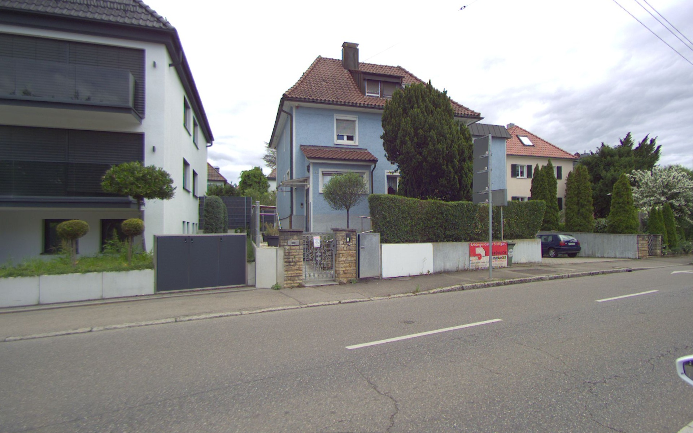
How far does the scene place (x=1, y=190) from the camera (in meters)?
9.49

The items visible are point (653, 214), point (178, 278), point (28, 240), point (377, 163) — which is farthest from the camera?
point (653, 214)

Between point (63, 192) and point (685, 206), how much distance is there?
105 ft

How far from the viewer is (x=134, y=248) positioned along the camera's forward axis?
10.3 metres

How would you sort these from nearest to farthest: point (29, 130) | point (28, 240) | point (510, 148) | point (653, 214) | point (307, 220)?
point (29, 130) < point (28, 240) < point (307, 220) < point (653, 214) < point (510, 148)

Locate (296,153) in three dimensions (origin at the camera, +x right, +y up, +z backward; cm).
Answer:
(-262, 317, -1774)

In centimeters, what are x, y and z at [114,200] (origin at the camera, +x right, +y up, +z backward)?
(-673, 52, -1019)

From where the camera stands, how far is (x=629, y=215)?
19.8m

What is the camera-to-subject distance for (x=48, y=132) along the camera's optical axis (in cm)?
1087

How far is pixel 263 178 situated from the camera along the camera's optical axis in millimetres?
56278

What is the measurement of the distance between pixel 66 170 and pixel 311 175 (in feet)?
29.2

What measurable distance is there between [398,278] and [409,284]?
2.37 ft

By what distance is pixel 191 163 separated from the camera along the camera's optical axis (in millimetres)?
18310

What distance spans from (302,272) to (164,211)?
5.50 m

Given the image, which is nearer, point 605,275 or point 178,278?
point 178,278

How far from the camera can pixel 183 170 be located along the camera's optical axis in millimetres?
16723

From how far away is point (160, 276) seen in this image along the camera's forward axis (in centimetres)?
791

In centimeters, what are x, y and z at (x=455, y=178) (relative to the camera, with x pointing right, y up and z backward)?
(416, 155, -1391)

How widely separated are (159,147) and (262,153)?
193ft

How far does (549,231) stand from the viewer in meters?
21.6

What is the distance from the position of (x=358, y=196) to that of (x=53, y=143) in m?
11.4

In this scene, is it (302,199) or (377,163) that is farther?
(377,163)
